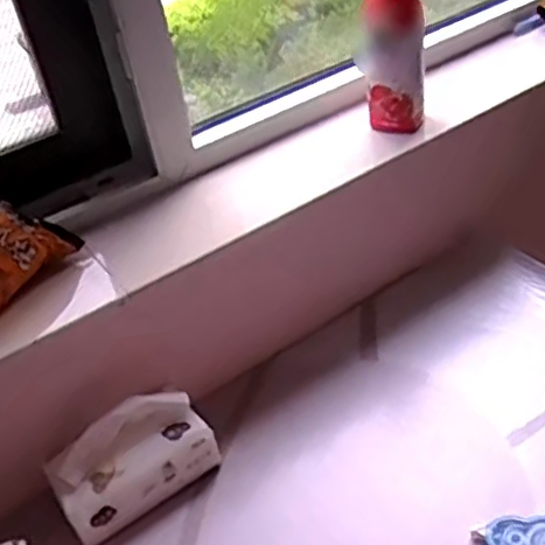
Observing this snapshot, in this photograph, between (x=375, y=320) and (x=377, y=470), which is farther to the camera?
(x=375, y=320)

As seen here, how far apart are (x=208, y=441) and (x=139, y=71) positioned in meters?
0.39

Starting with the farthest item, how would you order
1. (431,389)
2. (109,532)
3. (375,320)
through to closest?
(375,320), (431,389), (109,532)

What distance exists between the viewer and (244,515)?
74.6 cm

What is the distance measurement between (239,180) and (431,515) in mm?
434

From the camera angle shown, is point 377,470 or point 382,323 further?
point 382,323

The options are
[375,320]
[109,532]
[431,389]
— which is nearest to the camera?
[109,532]

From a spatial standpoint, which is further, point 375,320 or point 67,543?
point 375,320

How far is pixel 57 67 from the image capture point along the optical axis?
77.3 centimetres

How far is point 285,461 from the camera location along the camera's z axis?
785 mm

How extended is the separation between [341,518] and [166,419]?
201 mm

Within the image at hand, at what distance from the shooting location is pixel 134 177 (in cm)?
85.2

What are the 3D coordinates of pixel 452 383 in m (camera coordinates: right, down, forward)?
(0.207, 0.128, 0.853)

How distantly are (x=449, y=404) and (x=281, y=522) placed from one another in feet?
0.75

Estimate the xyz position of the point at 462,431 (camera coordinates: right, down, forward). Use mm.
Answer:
(203, 169, 790)

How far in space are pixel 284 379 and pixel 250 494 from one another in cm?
16.5

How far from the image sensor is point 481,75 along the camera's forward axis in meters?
1.22

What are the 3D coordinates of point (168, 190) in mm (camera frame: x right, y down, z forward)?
(-121, -96, 873)

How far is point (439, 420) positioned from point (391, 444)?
6.3 centimetres

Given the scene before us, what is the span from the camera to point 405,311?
3.053ft

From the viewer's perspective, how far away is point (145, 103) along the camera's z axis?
2.593ft

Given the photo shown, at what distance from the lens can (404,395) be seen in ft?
2.74

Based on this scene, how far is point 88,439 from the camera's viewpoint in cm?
74.6
